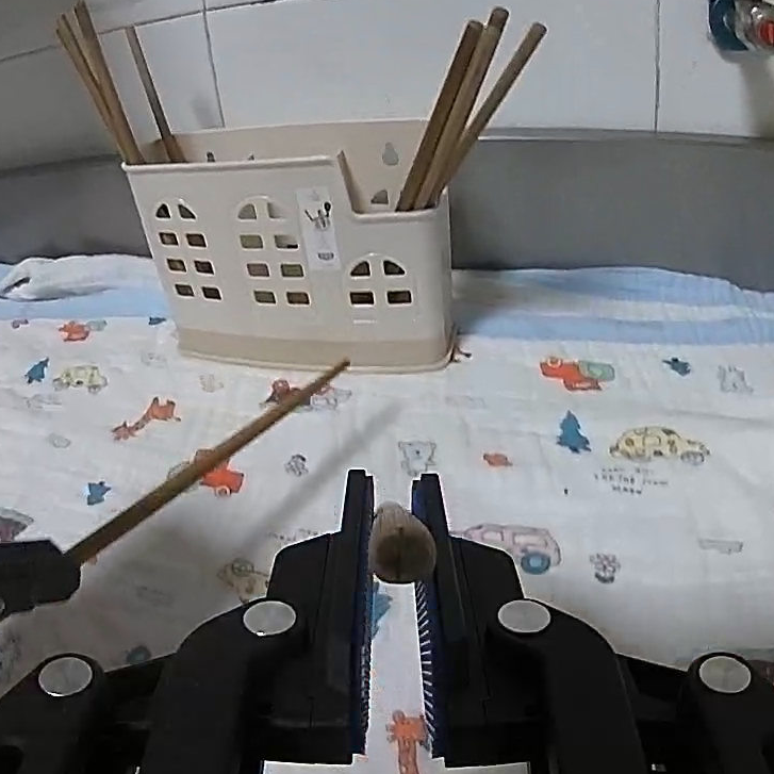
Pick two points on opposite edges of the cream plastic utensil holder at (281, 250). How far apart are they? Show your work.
True span ≈ 15.5 cm
Edge pixels: (284, 126), (294, 367)
Span in the image = √((294 − 284)² + (367 − 126)²) = 241 px
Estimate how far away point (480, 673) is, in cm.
7.3
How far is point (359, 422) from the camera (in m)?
0.371
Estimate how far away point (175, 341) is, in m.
0.466
